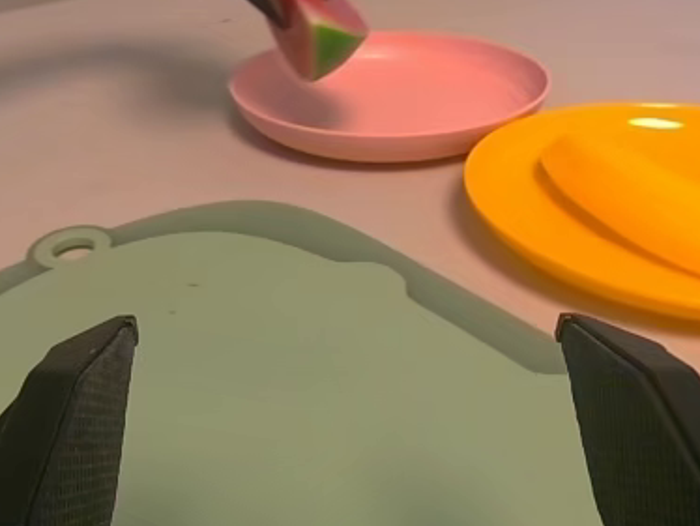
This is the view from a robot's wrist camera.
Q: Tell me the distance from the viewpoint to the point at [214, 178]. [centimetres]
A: Looking through the camera, the point at [214, 178] is about 38.8 cm away.
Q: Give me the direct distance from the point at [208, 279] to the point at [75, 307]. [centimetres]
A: The distance separating the point at [208, 279] and the point at [75, 307] is roughly 5.4 cm.
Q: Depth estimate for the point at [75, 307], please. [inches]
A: Measured from the camera, the point at [75, 307] is 11.1 in away.
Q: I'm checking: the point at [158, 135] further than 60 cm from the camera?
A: No.
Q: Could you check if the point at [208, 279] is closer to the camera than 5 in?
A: No.
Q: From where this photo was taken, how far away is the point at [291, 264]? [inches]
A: The depth of the point at [291, 264] is 12.3 in.
